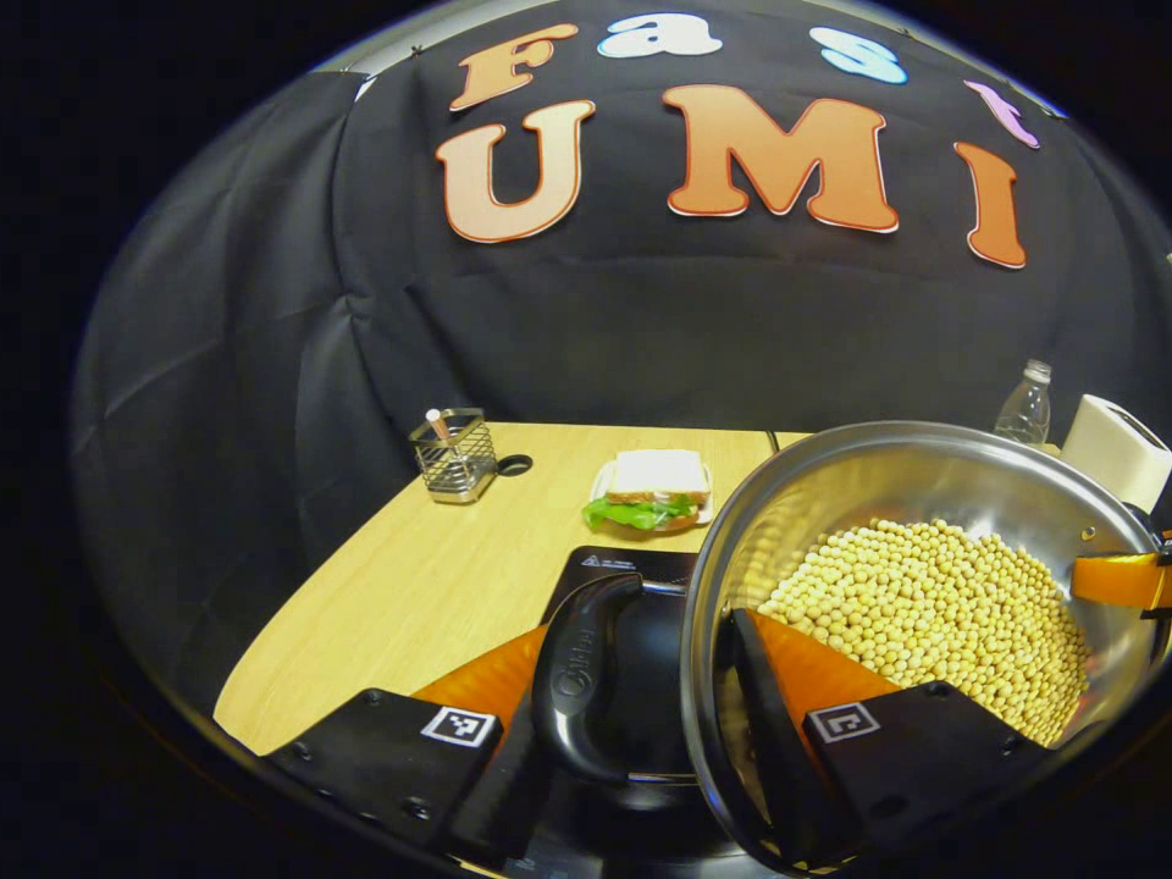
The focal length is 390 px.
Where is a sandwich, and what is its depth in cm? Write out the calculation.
Location: (659, 486)
Opposite edges: (607, 490), (709, 490)
Span in the image = 709 - 607 = 102 px
True span: about 10.9 cm
Distance from the camera = focal length * true span / span in the image = 390 * 10.9 / 102 = 41.7 cm
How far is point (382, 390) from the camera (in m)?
0.733
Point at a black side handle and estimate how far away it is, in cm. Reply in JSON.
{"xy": [573, 679], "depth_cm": 8.1}
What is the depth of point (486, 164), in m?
0.470
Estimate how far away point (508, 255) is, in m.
0.571
